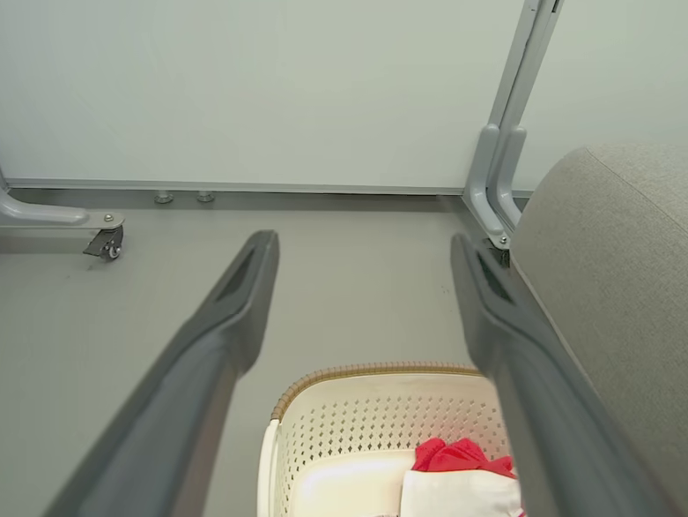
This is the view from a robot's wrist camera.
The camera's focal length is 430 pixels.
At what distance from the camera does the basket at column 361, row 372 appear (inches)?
18.9in.
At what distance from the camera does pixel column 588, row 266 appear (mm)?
542mm.
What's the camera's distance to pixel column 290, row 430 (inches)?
18.3in.
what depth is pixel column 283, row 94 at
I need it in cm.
77.5cm.
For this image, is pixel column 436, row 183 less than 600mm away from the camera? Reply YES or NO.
NO.
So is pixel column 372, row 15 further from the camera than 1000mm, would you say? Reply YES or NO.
NO.
